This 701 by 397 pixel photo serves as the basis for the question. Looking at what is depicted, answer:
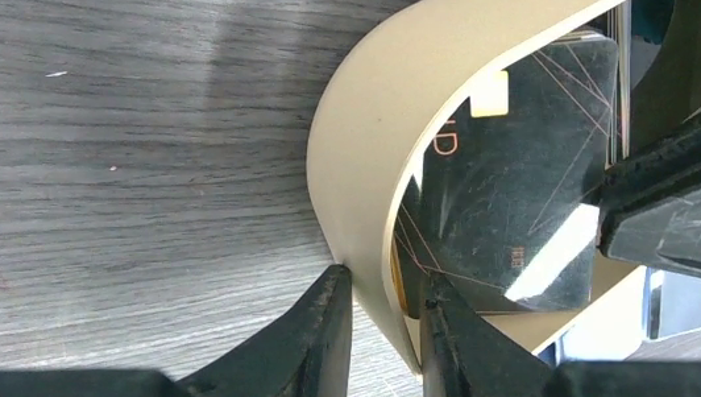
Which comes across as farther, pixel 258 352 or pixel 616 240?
pixel 616 240

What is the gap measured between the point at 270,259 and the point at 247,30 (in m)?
0.06

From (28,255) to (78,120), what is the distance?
31mm

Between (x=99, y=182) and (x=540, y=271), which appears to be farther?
(x=540, y=271)

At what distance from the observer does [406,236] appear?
15.1cm

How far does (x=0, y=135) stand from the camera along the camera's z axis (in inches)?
4.26

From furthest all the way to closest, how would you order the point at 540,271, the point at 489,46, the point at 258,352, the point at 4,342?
the point at 540,271, the point at 4,342, the point at 489,46, the point at 258,352

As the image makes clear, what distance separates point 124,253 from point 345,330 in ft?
0.18

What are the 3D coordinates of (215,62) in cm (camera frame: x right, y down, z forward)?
(-2.8, -2.8, 12.2)

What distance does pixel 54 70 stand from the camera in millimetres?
108

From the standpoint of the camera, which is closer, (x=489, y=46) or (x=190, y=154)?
(x=489, y=46)

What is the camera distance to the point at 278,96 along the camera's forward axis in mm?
133

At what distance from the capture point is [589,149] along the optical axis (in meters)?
0.14

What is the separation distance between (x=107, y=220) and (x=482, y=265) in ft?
0.31

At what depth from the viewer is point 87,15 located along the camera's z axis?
106 mm

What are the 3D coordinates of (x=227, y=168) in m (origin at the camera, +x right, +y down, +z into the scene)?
(-0.028, -0.007, 0.135)

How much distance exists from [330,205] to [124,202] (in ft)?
0.15

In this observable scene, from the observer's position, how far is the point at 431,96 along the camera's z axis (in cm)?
10.7

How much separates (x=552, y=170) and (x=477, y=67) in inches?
2.01

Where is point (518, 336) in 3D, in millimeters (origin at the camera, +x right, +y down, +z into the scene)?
(51, 42, 169)

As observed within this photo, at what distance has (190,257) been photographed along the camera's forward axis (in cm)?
14.2

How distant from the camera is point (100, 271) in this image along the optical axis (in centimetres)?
13.1

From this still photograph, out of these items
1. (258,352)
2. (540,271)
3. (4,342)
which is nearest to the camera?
(258,352)
